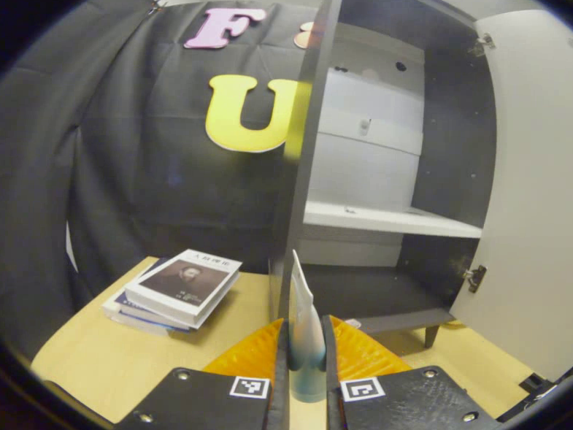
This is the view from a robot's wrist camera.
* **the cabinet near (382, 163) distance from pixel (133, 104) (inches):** 34.2
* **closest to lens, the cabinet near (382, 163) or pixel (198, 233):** cabinet near (382, 163)
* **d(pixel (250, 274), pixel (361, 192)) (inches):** 18.8
